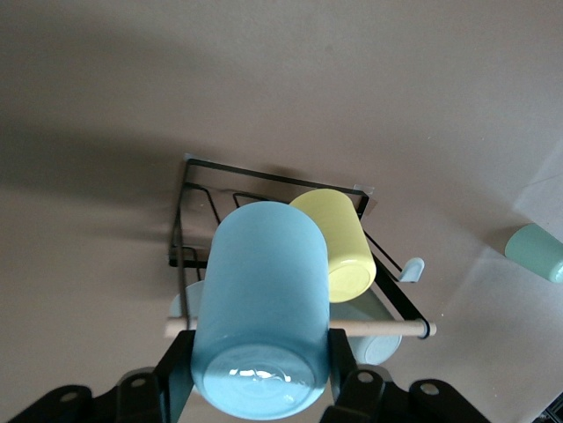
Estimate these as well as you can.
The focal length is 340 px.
[request] I'm wondering how far the blue cup at 264,291 is from the rod at 387,329. Measure in mm.
[reply] 187 mm.
[request] Quick one: the blue cup at 264,291 or the rod at 387,329, which is farther out from the camera?
[reply] The rod.
[request] Could you estimate how far the spot at pixel 177,396 is from the camera (mm)?
[reply] 128 mm.
